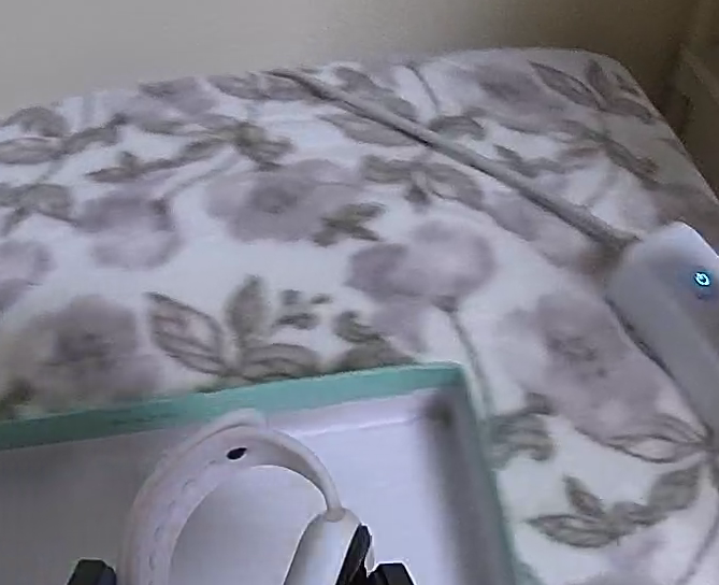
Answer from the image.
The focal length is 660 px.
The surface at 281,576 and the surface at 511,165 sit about 25 centimeters from each other.
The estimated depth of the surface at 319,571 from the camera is 10 centimeters.
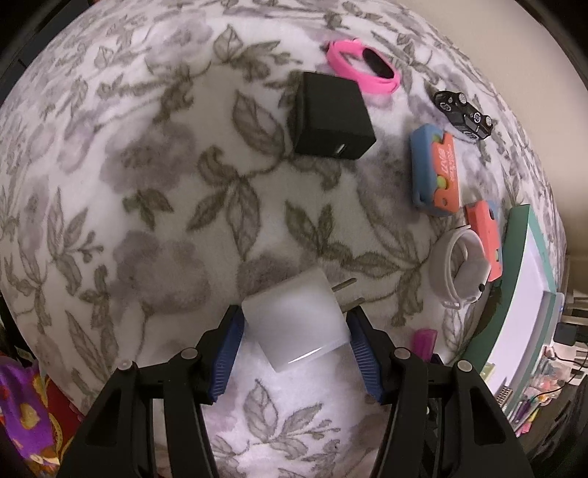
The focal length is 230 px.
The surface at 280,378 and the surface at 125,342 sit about 10 centimeters from each other.
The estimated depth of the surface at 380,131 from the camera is 14 centimeters.
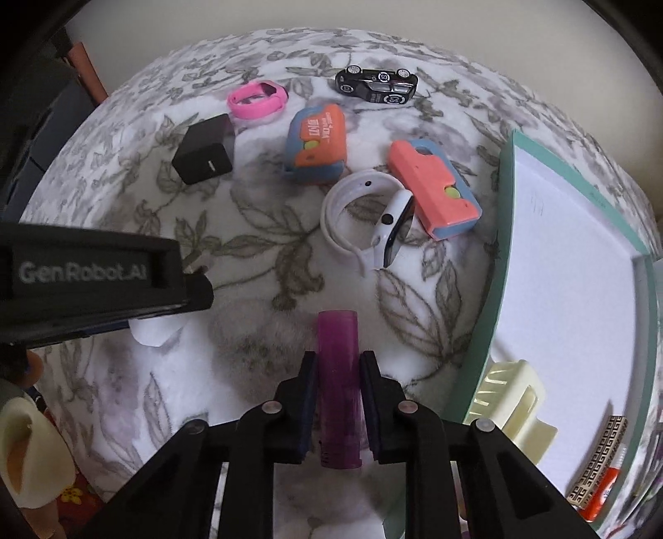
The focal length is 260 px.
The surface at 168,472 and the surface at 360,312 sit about 11 centimeters from each other.
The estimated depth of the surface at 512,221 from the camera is 11 centimeters.
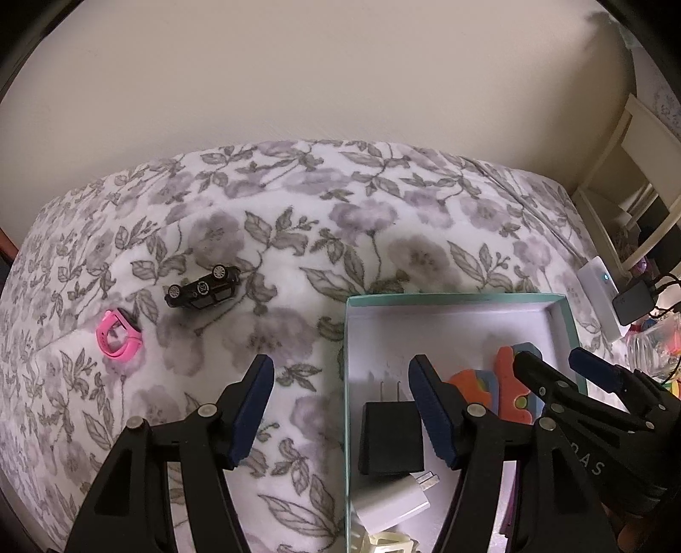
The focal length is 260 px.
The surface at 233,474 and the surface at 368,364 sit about 14 centimeters from each other.
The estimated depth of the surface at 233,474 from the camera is 15 centimeters.
